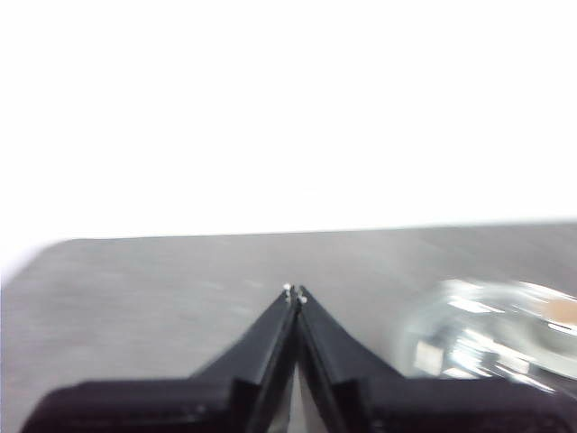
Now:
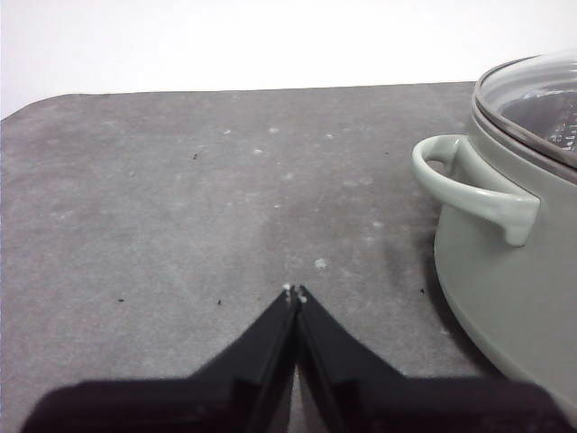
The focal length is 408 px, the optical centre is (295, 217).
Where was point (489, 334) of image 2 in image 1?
out of view
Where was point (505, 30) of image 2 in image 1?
[423, 173]
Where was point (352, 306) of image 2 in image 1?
out of view
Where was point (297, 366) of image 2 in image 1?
on the gripper
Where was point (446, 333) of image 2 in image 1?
out of view
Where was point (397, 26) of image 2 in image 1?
[337, 173]
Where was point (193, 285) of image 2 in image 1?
out of view
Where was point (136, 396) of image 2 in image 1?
on the gripper
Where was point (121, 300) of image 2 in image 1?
out of view
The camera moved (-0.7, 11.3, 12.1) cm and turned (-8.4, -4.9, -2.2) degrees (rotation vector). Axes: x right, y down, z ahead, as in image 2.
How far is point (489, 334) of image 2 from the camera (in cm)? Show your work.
Match in image 1: out of view, so can't triangulate
Depth ~ 21.7 cm
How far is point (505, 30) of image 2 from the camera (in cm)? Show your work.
Match in image 1: (423, 173)
Lens distortion: small
Without the rotation = (423, 173) rotated by (8.4, 4.9, 2.2) degrees = (469, 115)
Disparity in y = 115 - 30 = 85 px
Pixels from centre = 115 - 217 = -102 px
Depth = (focal length * move down - pixels from centre * move ahead) / disparity = (408 * 11.3 - (-102) * 12.1) / 85 = (4610.4 - (-1234.2)) / 85 = 5844.6 / 85 = 68.8 cm
